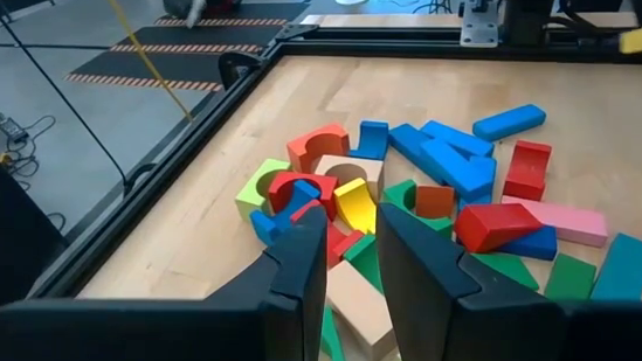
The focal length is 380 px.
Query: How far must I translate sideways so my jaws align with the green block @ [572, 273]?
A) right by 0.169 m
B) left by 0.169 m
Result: A
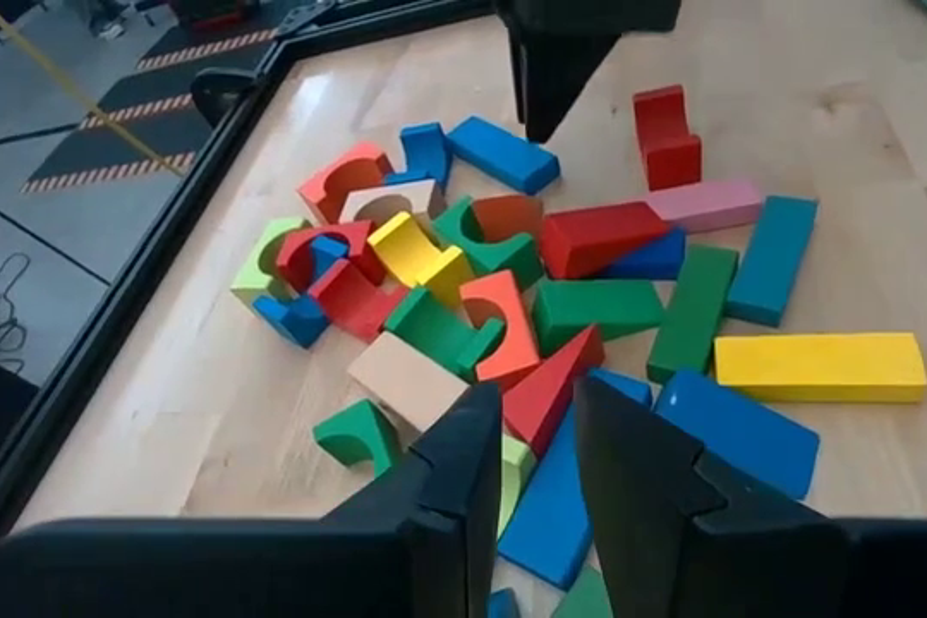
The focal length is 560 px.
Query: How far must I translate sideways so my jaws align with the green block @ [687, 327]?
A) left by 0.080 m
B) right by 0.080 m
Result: B
